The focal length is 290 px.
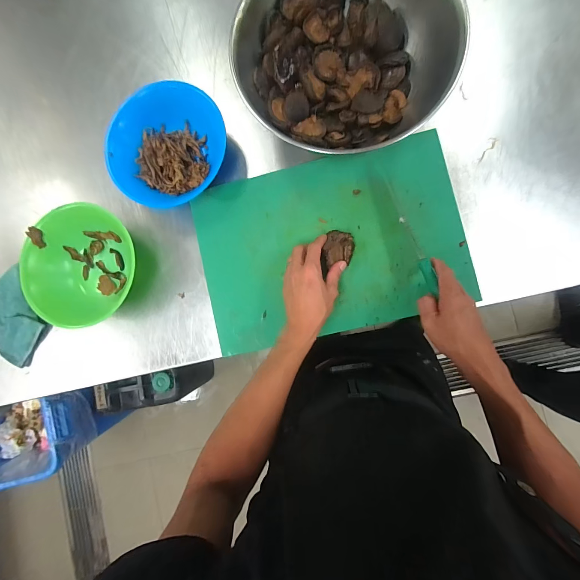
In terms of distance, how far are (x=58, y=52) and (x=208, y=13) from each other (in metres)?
0.33

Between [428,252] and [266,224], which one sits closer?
[428,252]

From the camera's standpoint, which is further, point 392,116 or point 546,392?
point 546,392

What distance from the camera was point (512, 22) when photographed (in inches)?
20.48

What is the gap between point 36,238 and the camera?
1.722 feet

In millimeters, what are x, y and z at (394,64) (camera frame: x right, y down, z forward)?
(171, -370, 479)

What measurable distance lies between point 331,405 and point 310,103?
459 millimetres

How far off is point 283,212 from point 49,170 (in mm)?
515

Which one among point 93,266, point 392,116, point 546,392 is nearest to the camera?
point 392,116

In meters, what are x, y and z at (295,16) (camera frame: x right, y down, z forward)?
(0.009, -0.439, 0.467)

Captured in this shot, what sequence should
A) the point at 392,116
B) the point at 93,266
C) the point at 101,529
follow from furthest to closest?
the point at 101,529 → the point at 93,266 → the point at 392,116

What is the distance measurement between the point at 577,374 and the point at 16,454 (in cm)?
198.6

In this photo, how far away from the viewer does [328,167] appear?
521 millimetres

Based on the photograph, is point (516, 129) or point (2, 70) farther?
point (2, 70)

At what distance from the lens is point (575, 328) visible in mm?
1228

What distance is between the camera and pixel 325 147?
469 mm

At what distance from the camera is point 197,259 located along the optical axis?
0.56 metres

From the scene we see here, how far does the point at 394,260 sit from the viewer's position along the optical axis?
0.51m

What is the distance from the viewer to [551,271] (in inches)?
19.48

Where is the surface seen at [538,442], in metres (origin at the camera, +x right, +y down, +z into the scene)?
(0.280, 0.172, 0.329)

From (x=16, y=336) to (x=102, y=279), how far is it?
0.650ft

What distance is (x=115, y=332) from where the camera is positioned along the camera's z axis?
1.872 ft

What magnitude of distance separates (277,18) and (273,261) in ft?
1.28
